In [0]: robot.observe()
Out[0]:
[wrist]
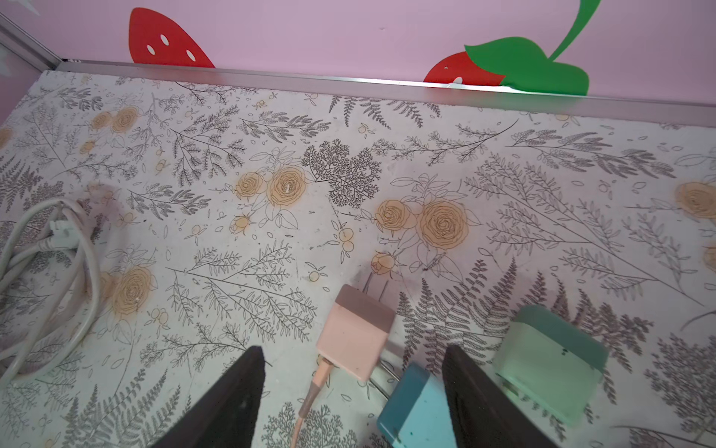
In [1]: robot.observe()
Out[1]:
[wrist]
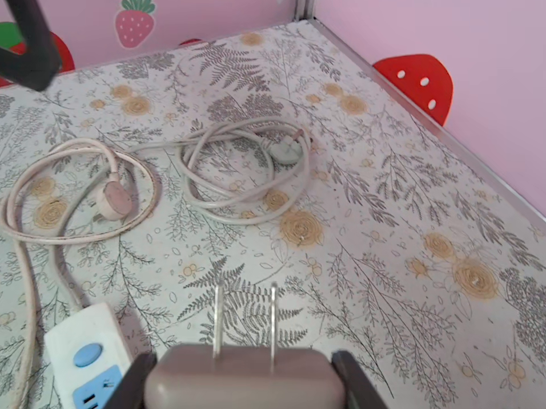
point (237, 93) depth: 0.541 m.
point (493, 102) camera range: 0.484 m.
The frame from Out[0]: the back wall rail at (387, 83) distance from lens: 0.278 m.
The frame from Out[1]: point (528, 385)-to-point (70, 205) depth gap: 0.052 m.
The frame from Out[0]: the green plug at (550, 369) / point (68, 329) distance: 0.391 m.
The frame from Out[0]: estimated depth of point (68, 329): 0.235 m.
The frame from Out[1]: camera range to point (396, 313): 0.371 m.
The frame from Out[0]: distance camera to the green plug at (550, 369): 0.139 m.
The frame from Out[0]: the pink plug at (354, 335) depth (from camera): 0.166 m.
